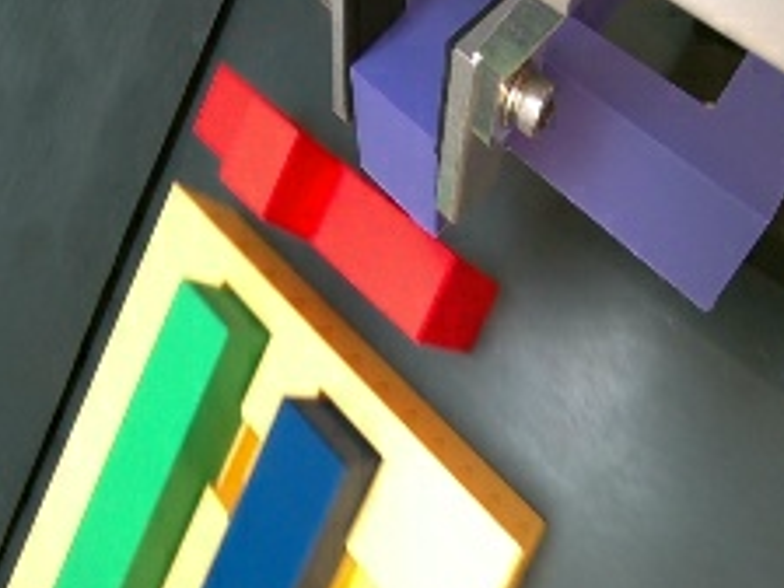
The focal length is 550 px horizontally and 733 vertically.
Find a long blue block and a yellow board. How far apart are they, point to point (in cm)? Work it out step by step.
Long blue block: pixel (285, 544), depth: about 21.5 cm
Yellow board: pixel (439, 537), depth: about 21.5 cm
Difference across the image: about 6.1 cm
Depth difference = 21.5 - 21.5 = 0.0 cm
Total distance = sqrt(difference across the image^2 + depth difference^2) = sqrt(6.1^2 + 0.0^2) = 6.1 cm
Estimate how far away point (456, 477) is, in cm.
21.8
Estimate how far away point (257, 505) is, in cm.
22.3
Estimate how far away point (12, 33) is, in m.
0.350
